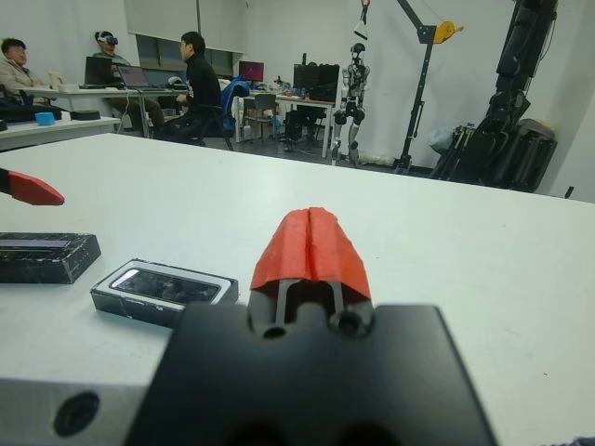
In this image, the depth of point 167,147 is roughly 71.7 centimetres.
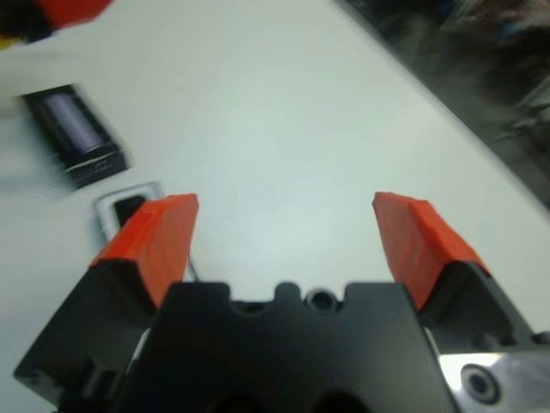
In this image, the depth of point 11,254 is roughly 19.1 centimetres.
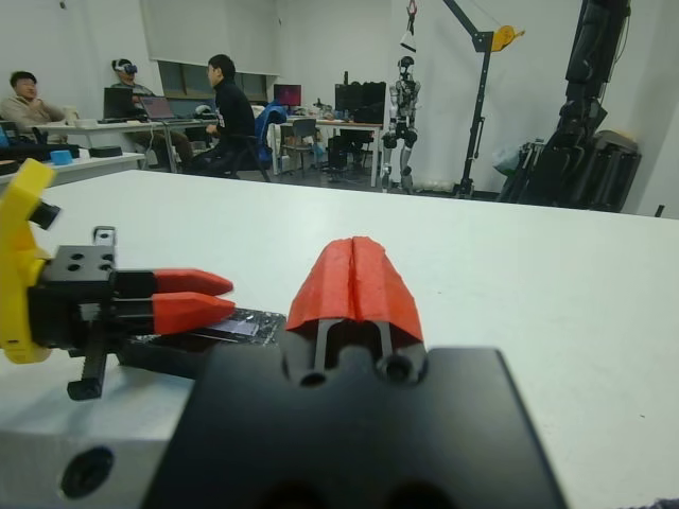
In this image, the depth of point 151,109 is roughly 274.3 centimetres.
